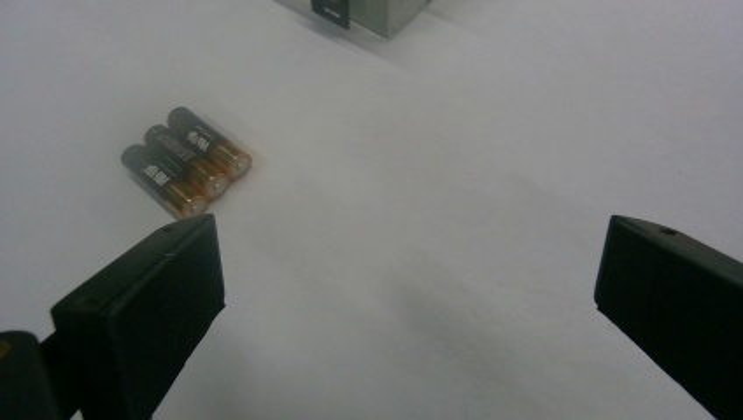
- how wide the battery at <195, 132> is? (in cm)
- 1.4 cm
